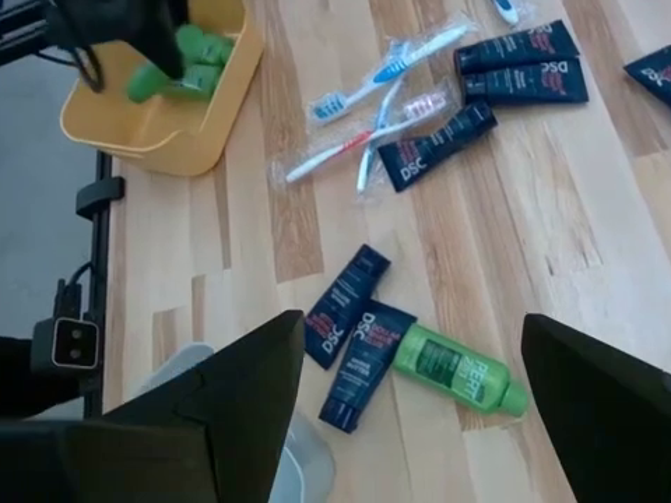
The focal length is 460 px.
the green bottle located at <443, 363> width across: 3.4 cm
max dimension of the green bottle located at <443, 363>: 9.6 cm
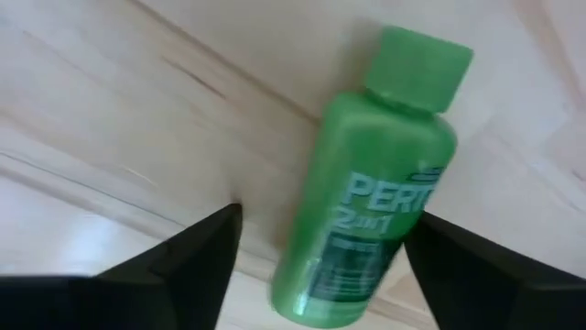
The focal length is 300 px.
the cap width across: 2.3 cm
